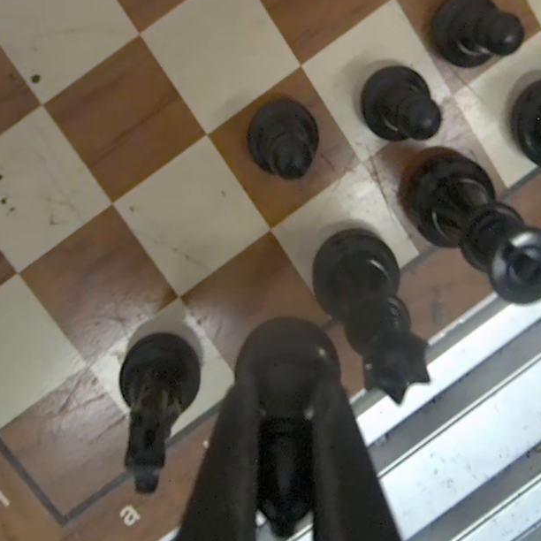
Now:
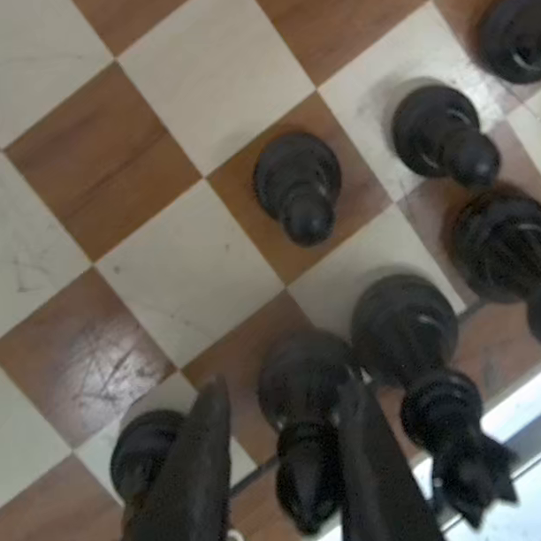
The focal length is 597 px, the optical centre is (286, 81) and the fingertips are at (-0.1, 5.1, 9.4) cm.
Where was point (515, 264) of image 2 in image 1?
[453, 207]
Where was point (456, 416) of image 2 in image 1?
[386, 319]
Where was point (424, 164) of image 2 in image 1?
[386, 129]
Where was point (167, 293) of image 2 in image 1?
[172, 230]
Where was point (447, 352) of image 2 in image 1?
[390, 288]
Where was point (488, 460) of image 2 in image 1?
[408, 349]
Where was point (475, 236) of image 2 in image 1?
[424, 190]
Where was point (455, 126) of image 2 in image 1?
[409, 93]
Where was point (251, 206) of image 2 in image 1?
[244, 159]
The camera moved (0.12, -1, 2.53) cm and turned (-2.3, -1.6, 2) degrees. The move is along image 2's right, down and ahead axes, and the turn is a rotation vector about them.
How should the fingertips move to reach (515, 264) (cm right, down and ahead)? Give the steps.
Same point in image 1: (453, 207)
Lens distortion: small
With the camera's turn undone = (453, 207) rotated by (2.3, 1.6, -2) degrees = (474, 177)
Parallax in y = 177 - 264 = -87 px
Pixels from centre = 177 - 81 = 96 px
Depth = (focal length * move down - pixels from centre * move ahead) / parallax = (597 * (-1) - 96 * 2.53) / (-87) = (-597 - 242.88) / (-87) = -839.88 / (-87) = 9.7 cm
Right of the camera ≈ 3.7 cm
Down from the camera ≈ 2.8 cm
From the fingertips = (right, down, depth) - fingertips = (3.7, 2.8, 9.7) - (-0.1, 5.1, 9.4) = (3.8, -2.3, 0.3) cm
If I closed now, would that point be between the fingertips? no
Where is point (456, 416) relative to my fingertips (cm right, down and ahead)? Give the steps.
Same point in image 1: (386, 319)
Lens distortion: small
With the camera's turn undone = (386, 319) rotated by (2.3, 1.6, -2) degrees = (409, 289)
Parallax in y = 289 - 416 = -127 px
Pixels from centre = 289 - 81 = 208 px
Depth = (focal length * move down - pixels from centre * move ahead) / parallax = (597 * (-1) - 208 * 2.53) / (-127) = (-597 - 526.24) / (-127) = -1123.24 / (-127) = 8.8 cm
Right of the camera ≈ 2.5 cm
Down from the camera ≈ 4.7 cm
From the fingertips = (right, down, depth) - fingertips = (2.5, 4.7, 8.8) - (-0.1, 5.1, 9.4) = (2.6, -0.4, -0.6) cm
If I closed now, would that point be between the fingertips? maybe
